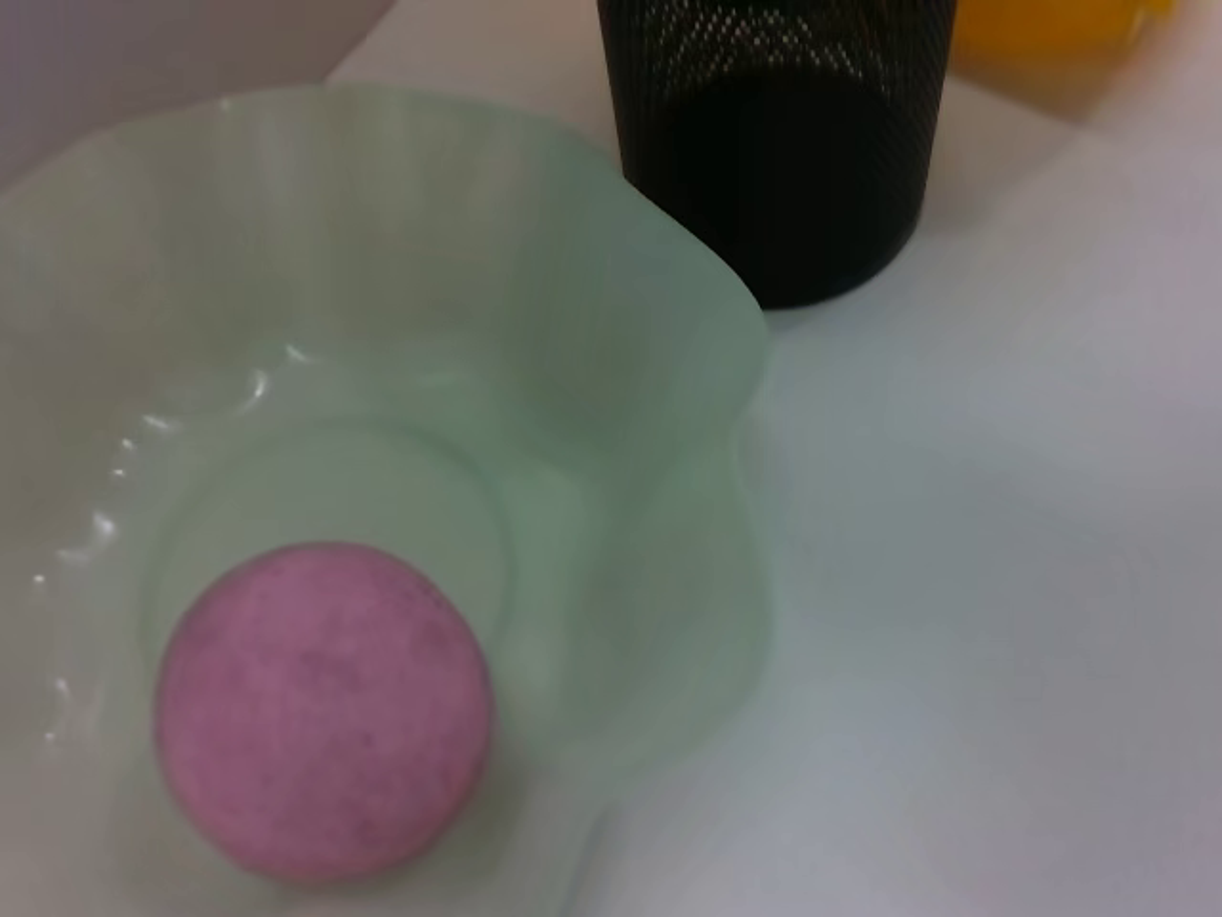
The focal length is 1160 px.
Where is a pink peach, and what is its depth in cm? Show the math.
Location: (323, 709)
Opposite edges: (203, 594), (440, 831)
Size in pixels = √((440 − 203)² + (831 − 594)²) = 335 px
True size ≈ 6.4 cm
Distance = focal length × true size / size in pixels = 1160 × 6.4 / 335 = 22.2 cm
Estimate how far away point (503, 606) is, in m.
0.272
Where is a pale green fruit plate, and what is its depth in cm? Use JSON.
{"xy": [631, 440], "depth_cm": 26.6}
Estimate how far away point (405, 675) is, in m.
0.216
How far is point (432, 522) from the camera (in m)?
0.284
